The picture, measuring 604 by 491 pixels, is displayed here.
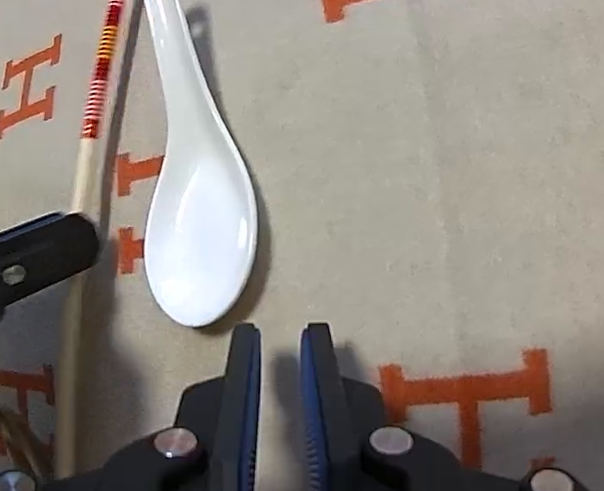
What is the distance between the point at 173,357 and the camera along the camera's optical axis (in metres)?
0.165

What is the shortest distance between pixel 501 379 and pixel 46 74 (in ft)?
0.732

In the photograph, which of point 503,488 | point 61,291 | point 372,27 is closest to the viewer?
point 503,488

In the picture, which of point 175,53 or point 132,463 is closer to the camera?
point 132,463

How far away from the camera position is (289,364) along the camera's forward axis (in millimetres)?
148

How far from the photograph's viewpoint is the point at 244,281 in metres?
0.148

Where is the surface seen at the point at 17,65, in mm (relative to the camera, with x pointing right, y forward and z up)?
(-145, 229, 90)

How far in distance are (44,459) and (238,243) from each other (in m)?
0.128

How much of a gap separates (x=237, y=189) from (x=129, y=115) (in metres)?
0.066

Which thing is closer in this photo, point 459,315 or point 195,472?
point 195,472

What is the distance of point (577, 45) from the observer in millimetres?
126

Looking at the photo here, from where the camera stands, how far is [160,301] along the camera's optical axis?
6.09 inches

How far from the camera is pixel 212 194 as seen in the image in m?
0.158

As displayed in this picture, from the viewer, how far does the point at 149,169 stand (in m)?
0.180

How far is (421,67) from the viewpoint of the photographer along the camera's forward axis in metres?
0.144

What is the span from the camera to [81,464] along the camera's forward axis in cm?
17.6

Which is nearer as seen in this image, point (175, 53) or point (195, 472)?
point (195, 472)

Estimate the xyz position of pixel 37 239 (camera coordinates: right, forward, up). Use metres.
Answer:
(-0.079, 0.143, 0.001)

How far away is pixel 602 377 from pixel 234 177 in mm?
117

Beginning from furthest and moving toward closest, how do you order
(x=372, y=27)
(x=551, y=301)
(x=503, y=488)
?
(x=372, y=27) > (x=551, y=301) > (x=503, y=488)

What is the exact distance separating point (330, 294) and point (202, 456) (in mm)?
74

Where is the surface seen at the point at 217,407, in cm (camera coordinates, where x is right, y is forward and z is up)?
(-1.5, 9.5, -3.0)

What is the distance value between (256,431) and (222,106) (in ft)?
0.373
